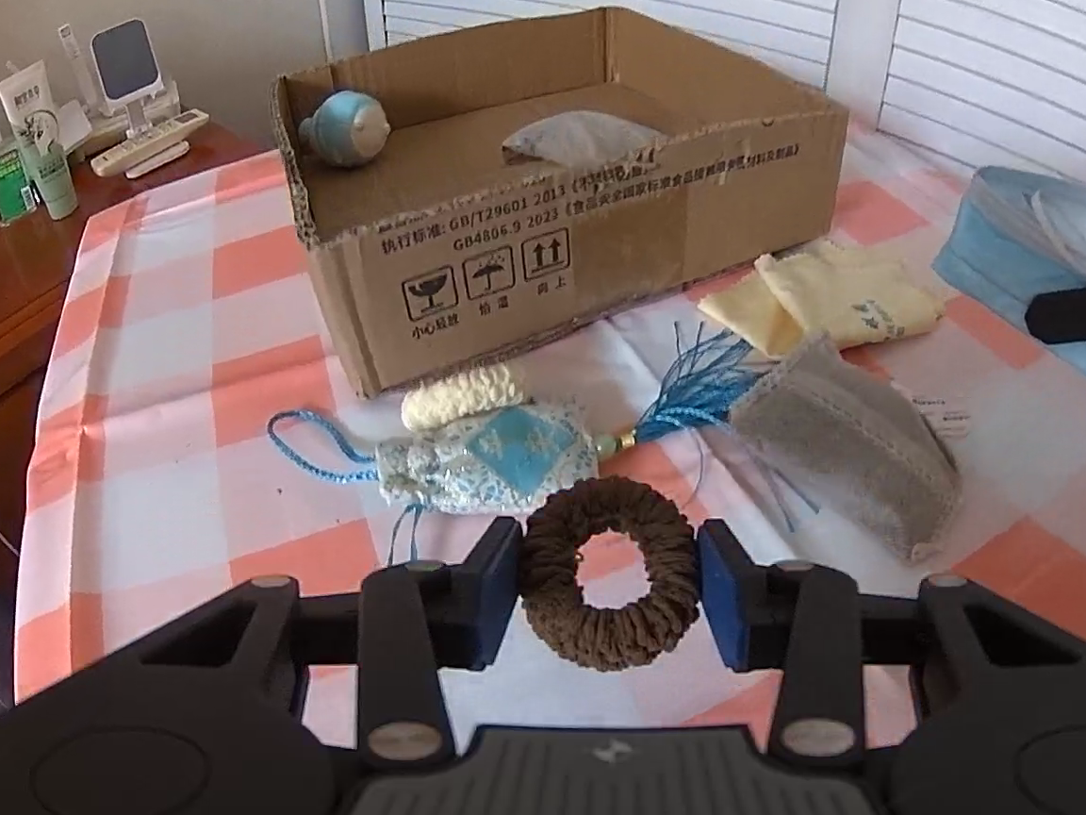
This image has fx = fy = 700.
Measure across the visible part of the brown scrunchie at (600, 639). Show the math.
Actual span ≈ 4.1 cm
Opposite edges: (609, 477), (609, 670)
Span in pixels = 670 − 477 = 193 px
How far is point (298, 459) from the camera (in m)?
0.246
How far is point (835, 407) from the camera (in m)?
0.242
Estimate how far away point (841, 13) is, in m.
0.485
